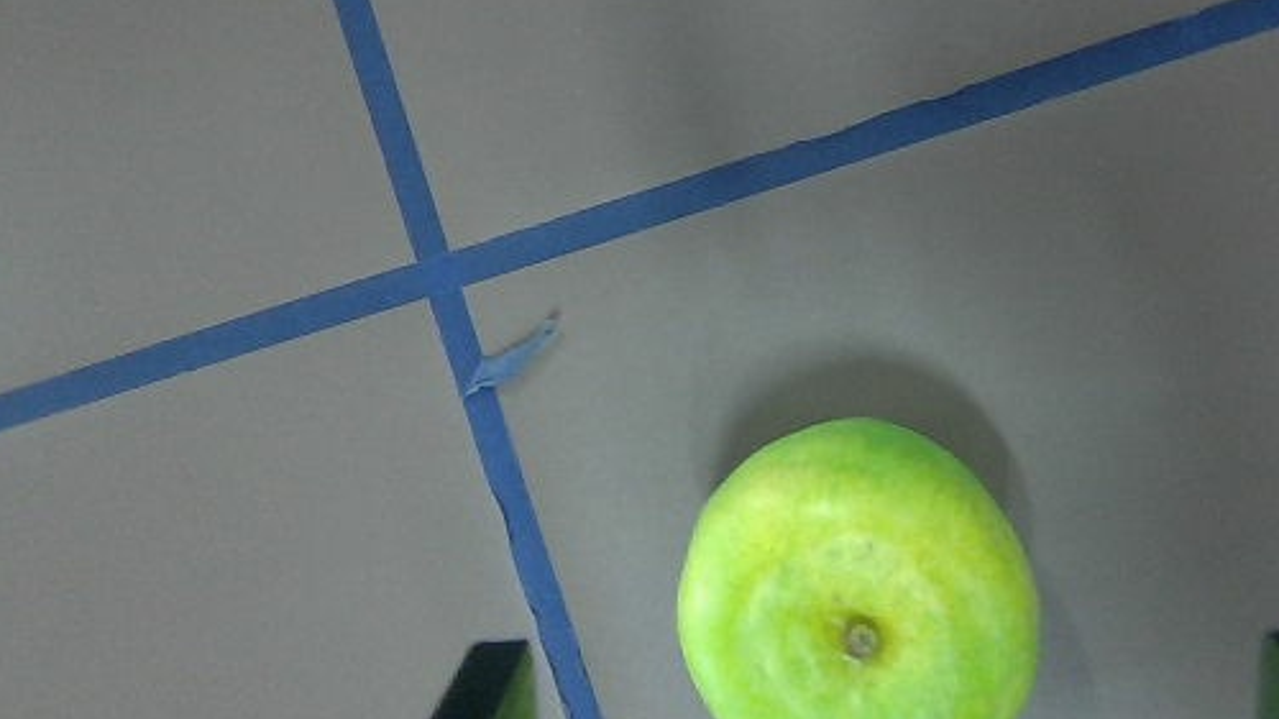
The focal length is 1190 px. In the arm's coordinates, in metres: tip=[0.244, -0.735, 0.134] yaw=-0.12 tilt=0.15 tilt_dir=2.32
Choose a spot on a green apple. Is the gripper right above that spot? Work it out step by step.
Green apple: at (855, 597)
Going straight down, the gripper lands at: (908, 502)
Offset right in the picture: about -0.011 m
Offset up in the picture: about -0.017 m
Picture right, in the arm's axes = (cos(yaw), sin(yaw)) = (cos(-0.12), sin(-0.12)) = (0.993, -0.120)
Picture up, in the arm's axes = (-sin(yaw), cos(yaw)) = (0.120, 0.993)
Move = offset right * picture right + offset up * picture up = -0.011 * (0.993, -0.120) + (-0.017) * (0.120, 0.993) = (-0.013, -0.016) m
Goal = tip + move = (0.244, -0.735) + (-0.013, -0.016) = (0.231, -0.751) m
Distance to move = sqrt((-0.013)^2 + (-0.016)^2) = 0.021 m
Lined up (within 0.02 m)? 0.021 >= 0.02, so no
